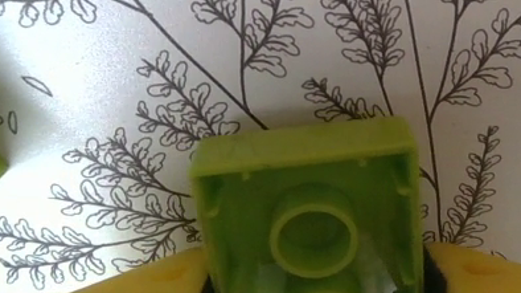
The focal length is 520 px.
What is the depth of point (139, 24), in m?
0.08
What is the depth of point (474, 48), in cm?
8.1
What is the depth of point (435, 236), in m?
0.09
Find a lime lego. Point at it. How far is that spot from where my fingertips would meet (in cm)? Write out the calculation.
Where the fingertips would meet: at (323, 268), depth ≈ 9.3 cm
Lime lego: at (314, 191), depth ≈ 7.5 cm
Forward = object depth − fingertip depth = 7.5 − 9.3 = -1.8 cm
Right of the fingertips ≈ -0.2 cm
Down from the fingertips ≈ -1.8 cm
Total distance = √(forward² + right² + down²) = √((-1.8)² + (-0.2)² + (-1.8)²) = 2.6 cm
